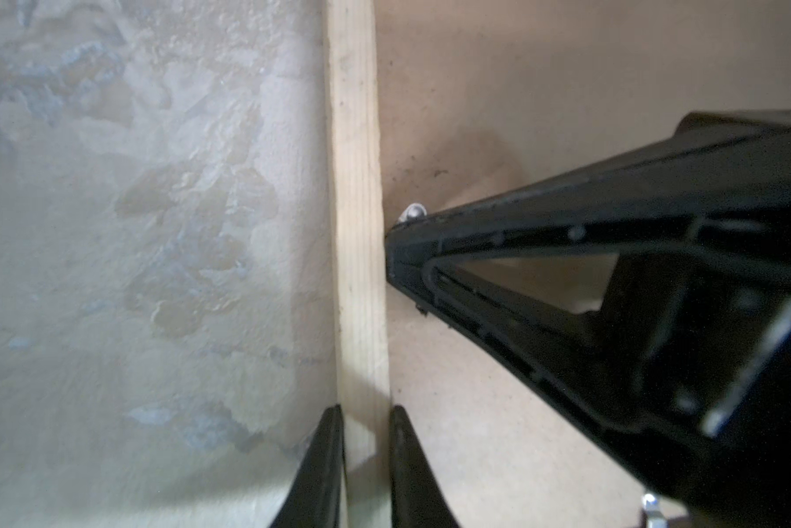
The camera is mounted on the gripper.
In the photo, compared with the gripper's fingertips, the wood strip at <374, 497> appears lower.
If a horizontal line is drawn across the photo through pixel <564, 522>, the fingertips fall above it.
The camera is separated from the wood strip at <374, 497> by 6.2 cm.
